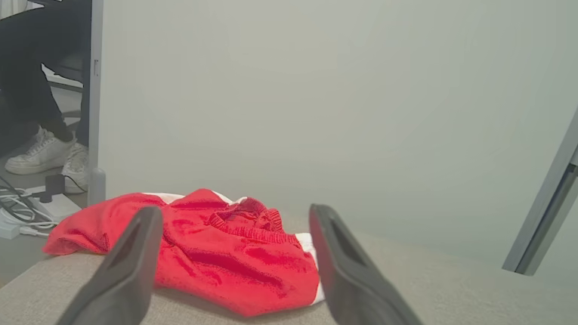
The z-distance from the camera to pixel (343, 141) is 81 cm.
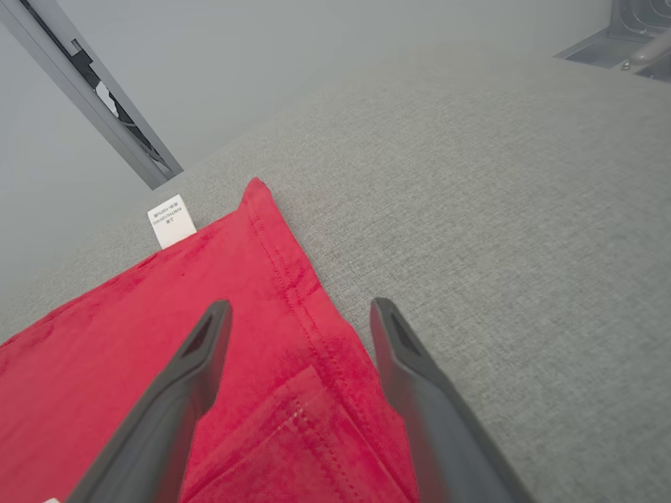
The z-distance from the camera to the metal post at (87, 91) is 51 cm.
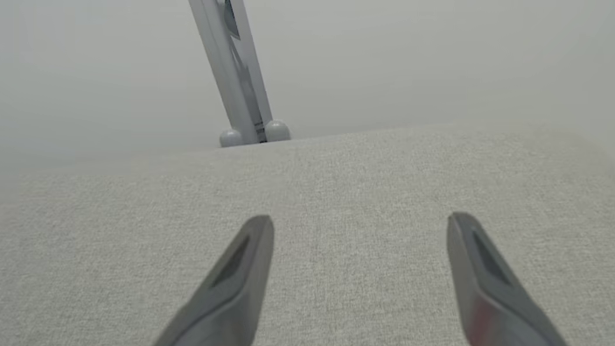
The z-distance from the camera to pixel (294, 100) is 71 cm.
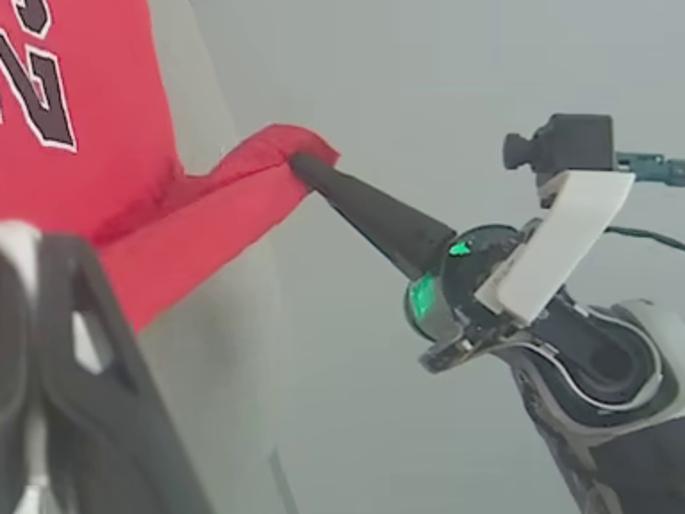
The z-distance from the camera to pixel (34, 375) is 8 cm.
